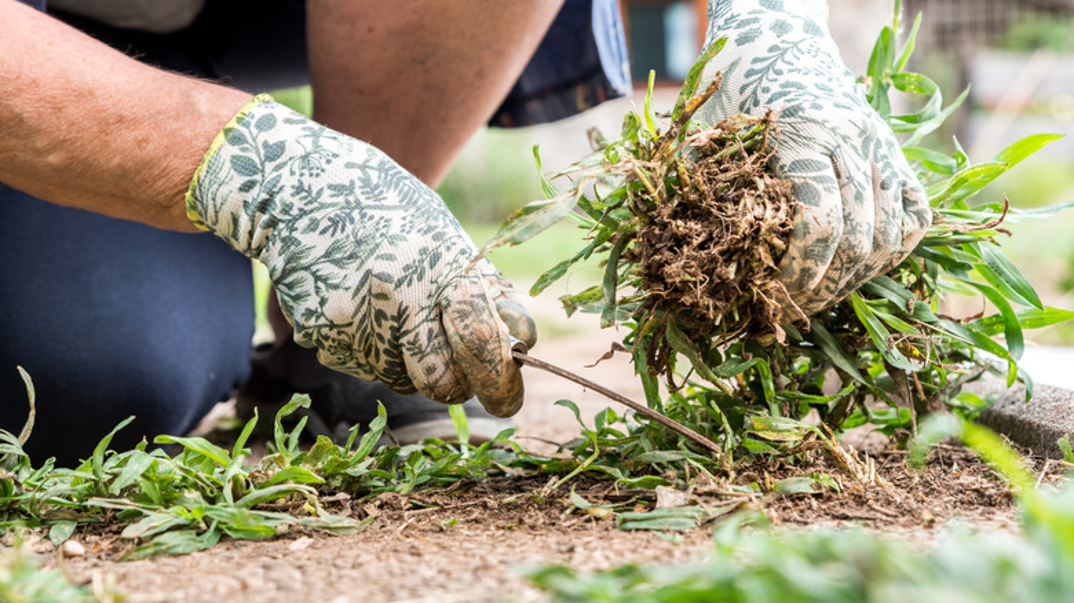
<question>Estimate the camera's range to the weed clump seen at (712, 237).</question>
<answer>21.3 inches</answer>
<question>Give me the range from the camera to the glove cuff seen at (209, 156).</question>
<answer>24.1 inches</answer>
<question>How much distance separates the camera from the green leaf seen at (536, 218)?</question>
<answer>21.2 inches</answer>
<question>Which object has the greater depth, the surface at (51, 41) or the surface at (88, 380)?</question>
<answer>the surface at (88, 380)</answer>
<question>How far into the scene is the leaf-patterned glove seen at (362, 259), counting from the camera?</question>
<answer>23.6 inches</answer>
